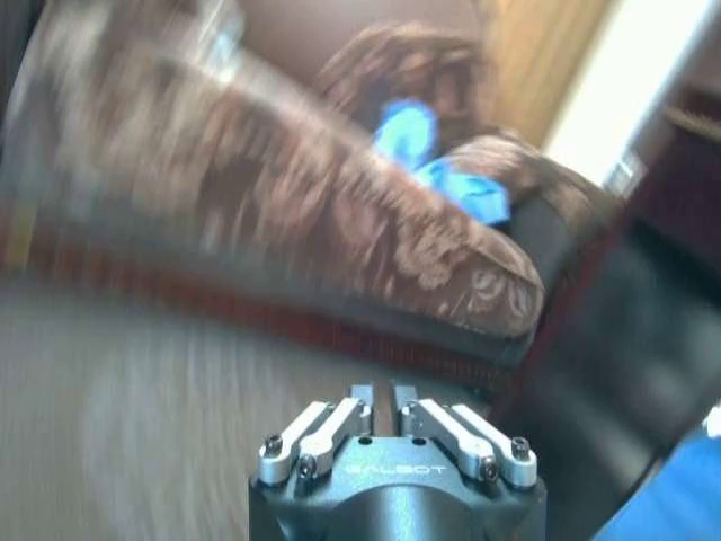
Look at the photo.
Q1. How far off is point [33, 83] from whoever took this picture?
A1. 508 mm from the camera.

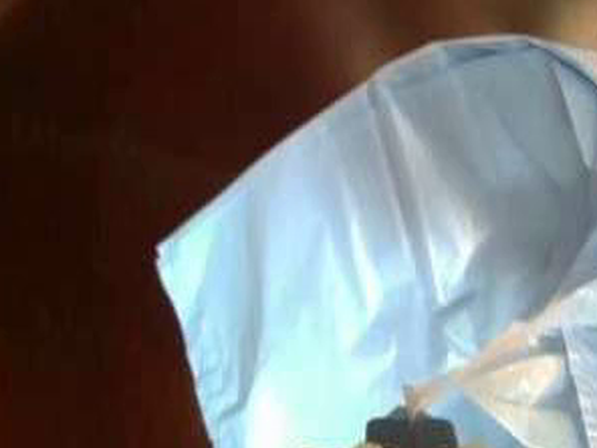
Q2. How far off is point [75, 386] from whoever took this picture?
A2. 597 mm from the camera.

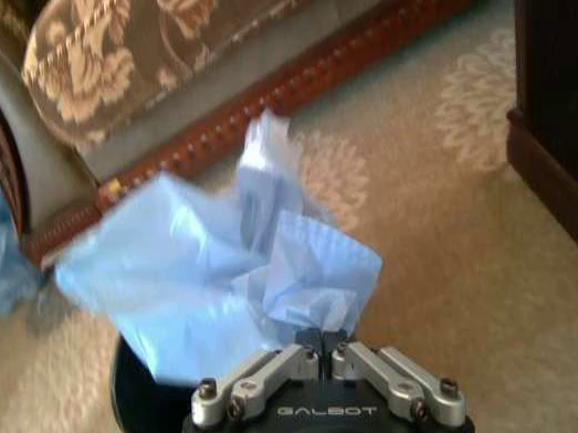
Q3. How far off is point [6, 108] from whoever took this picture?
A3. 803 mm from the camera.

